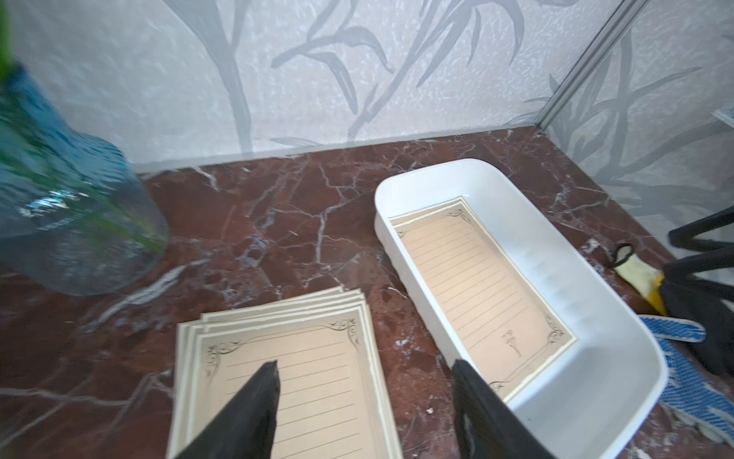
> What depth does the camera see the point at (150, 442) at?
23 cm
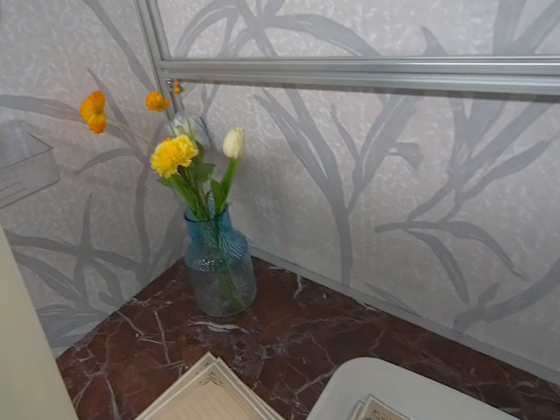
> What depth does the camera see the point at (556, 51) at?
43 cm
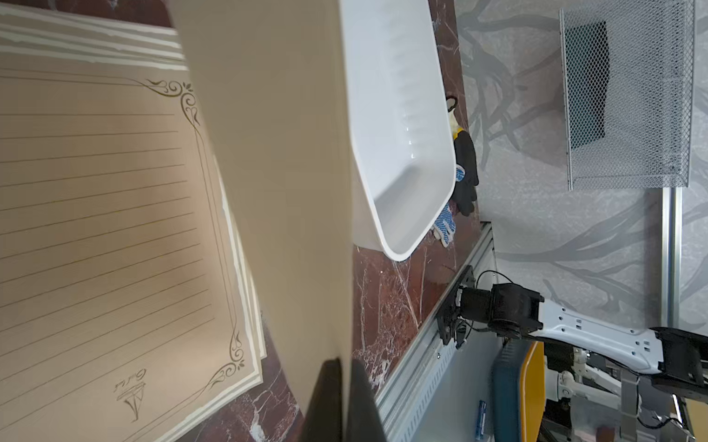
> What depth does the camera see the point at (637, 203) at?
72 cm
